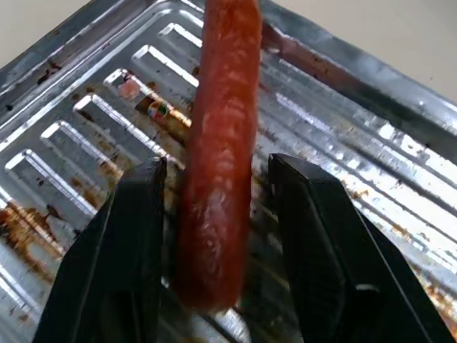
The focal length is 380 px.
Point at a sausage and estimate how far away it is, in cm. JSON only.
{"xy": [221, 186], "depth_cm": 8.7}
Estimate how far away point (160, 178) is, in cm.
8.9
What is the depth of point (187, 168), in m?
0.093
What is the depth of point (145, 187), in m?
0.079
